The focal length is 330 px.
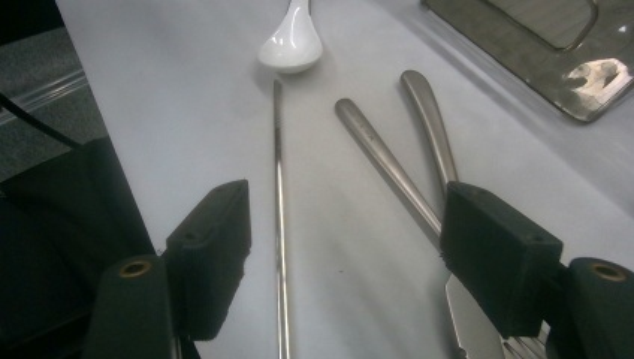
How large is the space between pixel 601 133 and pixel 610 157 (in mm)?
16

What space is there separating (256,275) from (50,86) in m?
1.368

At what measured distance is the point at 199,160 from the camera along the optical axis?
0.199 metres

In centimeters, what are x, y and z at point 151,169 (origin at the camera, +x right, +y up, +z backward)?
(-10.1, 0.6, -19.8)

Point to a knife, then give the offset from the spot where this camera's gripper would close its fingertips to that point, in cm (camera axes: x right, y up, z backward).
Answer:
(389, 168), offset (3.3, 1.3, -7.5)

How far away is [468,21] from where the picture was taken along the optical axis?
0.220m

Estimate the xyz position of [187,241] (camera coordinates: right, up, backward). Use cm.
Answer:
(-2.7, -1.3, -6.8)

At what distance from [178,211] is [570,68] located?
0.233 meters

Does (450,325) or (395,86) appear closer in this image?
(450,325)

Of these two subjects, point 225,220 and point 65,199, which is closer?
point 225,220

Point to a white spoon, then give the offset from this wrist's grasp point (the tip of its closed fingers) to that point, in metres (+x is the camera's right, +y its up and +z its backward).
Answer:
(293,41), offset (-0.025, 0.103, -0.113)

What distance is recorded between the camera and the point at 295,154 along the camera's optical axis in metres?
0.197

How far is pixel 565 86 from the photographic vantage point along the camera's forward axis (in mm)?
186

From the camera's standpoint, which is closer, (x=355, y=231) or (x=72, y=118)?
(x=355, y=231)

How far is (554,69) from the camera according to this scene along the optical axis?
0.187 m

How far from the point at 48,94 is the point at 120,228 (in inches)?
47.39

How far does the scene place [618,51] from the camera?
0.156 metres

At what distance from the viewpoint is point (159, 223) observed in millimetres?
182

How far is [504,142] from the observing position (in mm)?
193

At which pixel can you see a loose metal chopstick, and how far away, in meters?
(278,225), 0.176 meters
